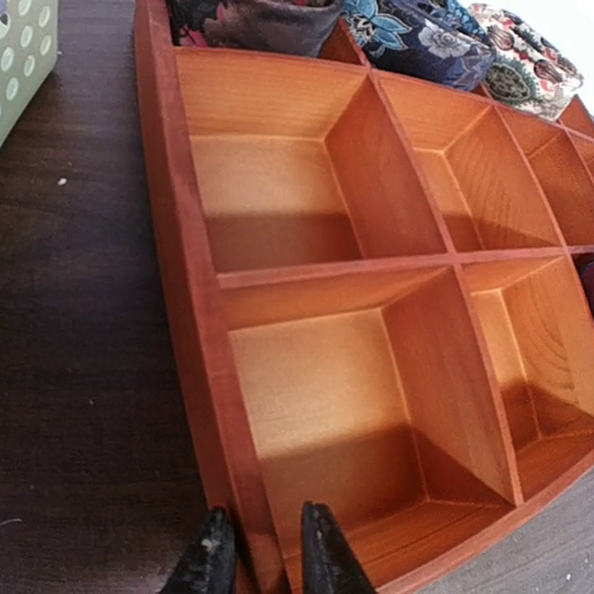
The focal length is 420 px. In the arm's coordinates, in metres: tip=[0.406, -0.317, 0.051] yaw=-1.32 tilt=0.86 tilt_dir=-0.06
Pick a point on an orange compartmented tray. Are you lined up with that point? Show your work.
Orange compartmented tray: pixel (370, 232)
Going straight down, the gripper lands at: (269, 521)
Offset right in the picture: about 0.051 m
Offset up in the picture: about 0.104 m
Picture right, in the arm's axes = (cos(yaw), sin(yaw)) = (cos(-1.32), sin(-1.32)) = (0.248, -0.969)
Picture up, in the arm's axes = (-sin(yaw), cos(yaw)) = (0.969, 0.248)
Move = offset right * picture right + offset up * picture up = 0.051 * (0.248, -0.969) + 0.104 * (0.969, 0.248) = (0.113, -0.024) m
Target = tip + move = (0.406, -0.317) + (0.113, -0.024) = (0.519, -0.341) m
Length of the move = sqrt(0.113^2 + (-0.024)^2) = 0.116 m
Lined up (within 0.02 m)? 0.116 >= 0.02, so no
